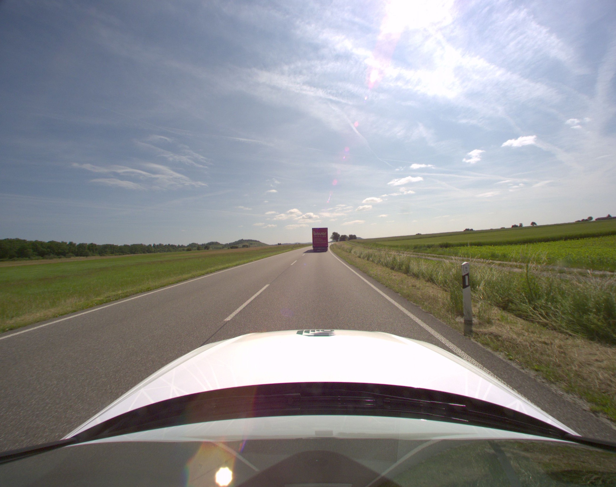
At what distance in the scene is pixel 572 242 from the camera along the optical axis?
22.4 meters

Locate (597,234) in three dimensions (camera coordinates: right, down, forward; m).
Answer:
(34.26, -0.88, 27.65)

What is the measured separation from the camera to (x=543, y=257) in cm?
1427

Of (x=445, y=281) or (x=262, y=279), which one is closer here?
(x=445, y=281)

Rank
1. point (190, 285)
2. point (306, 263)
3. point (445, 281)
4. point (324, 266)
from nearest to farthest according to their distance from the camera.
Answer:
point (445, 281), point (190, 285), point (324, 266), point (306, 263)

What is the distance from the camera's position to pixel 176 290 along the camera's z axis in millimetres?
8081

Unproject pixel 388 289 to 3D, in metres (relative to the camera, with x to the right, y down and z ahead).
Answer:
(2.50, 1.51, 7.52)

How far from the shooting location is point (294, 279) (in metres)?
9.84

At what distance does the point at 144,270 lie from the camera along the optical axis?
29.9m

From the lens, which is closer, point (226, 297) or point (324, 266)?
point (226, 297)

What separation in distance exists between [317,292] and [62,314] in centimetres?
626

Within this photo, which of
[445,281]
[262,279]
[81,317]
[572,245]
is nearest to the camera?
[81,317]

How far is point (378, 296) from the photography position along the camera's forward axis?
21.2 ft

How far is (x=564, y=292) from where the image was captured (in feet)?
14.0

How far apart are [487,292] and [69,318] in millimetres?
9952

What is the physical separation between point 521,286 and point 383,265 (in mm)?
9661

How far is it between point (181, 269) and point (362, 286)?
26350 millimetres

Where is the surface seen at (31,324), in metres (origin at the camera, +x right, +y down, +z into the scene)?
(-5.79, 1.67, 4.75)

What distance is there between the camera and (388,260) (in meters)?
14.4

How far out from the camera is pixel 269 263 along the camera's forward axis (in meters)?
18.1

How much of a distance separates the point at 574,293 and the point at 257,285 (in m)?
7.93

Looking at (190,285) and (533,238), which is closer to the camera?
(190,285)

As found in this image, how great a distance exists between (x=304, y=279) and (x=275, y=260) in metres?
12.6
